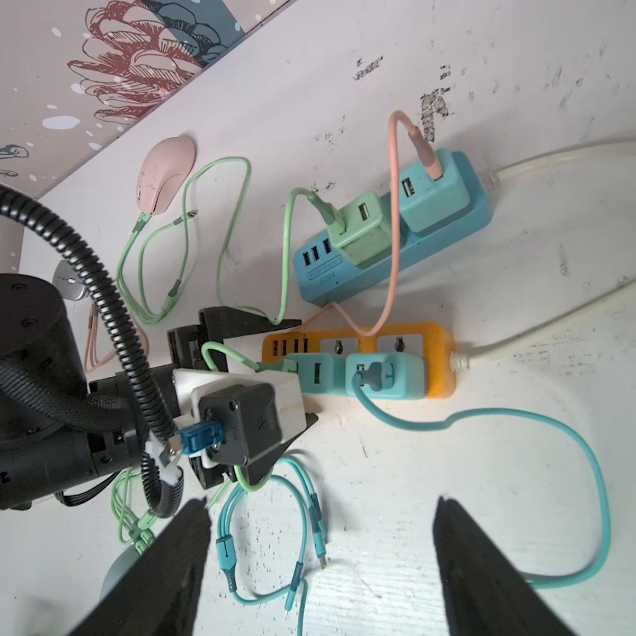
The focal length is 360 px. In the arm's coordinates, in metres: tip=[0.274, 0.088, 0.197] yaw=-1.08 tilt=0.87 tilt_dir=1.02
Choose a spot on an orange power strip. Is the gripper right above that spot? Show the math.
Orange power strip: at (438, 335)
Spot straight below the gripper: (459, 454)
Offset right in the picture ~ 0.000 m
Offset up in the picture ~ 0.072 m
Picture right, in the arm's axes = (cos(yaw), sin(yaw)) = (cos(-1.08), sin(-1.08)) = (0.471, -0.882)
Picture up, in the arm's axes = (-sin(yaw), cos(yaw)) = (0.882, 0.471)
Move = offset right * picture right + offset up * picture up = 0.000 * (0.471, -0.882) + 0.072 * (0.882, 0.471) = (0.064, 0.034) m
Goal = tip + move = (0.274, 0.088) + (0.064, 0.034) = (0.338, 0.122) m
Length of the move = sqrt(0.064**2 + 0.034**2) = 0.072 m
Lined up (within 0.02 m)? 0.072 >= 0.02, so no
